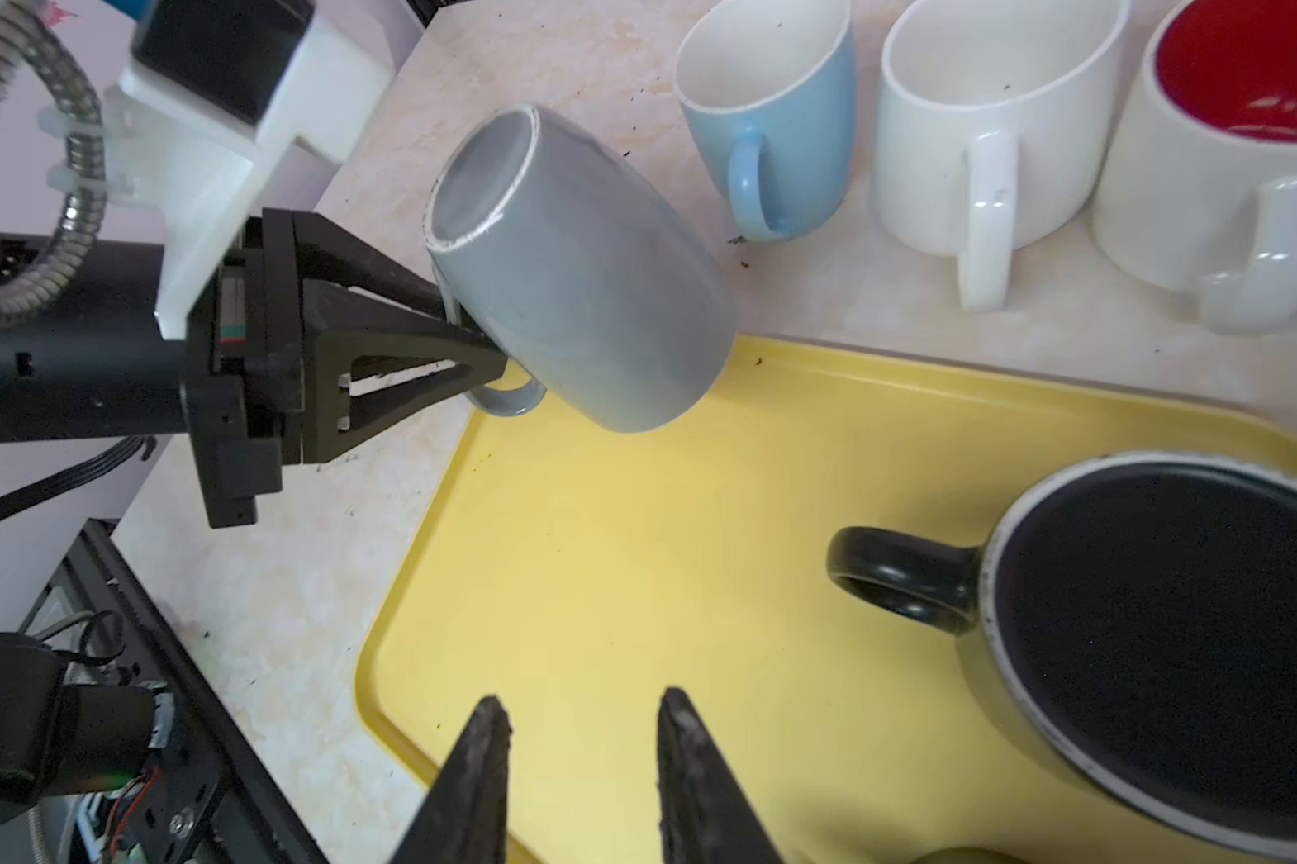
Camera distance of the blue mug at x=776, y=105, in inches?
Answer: about 9.6 in
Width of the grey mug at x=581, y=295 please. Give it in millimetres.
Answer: about 88 mm
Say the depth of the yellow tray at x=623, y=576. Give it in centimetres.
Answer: about 29.9 cm
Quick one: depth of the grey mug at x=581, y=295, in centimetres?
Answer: about 18.1 cm
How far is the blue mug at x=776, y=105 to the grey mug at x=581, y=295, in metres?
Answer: about 0.140 m
